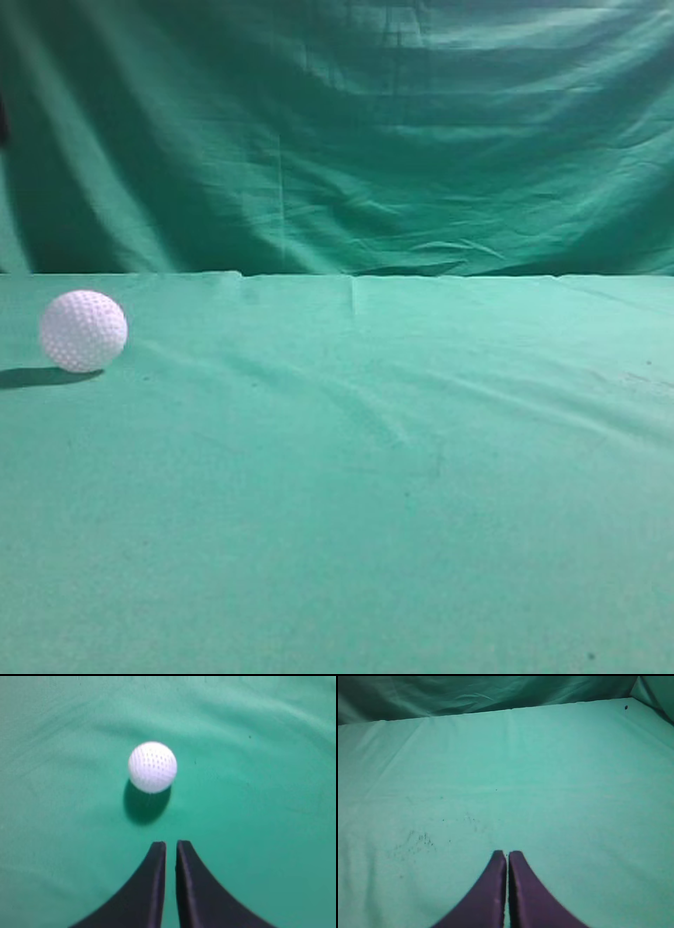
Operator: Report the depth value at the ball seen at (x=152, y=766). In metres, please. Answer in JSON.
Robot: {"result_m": 0.192}
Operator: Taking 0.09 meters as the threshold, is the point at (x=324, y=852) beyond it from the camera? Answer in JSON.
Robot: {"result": true}
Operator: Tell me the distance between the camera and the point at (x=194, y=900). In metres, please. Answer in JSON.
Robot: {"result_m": 0.073}
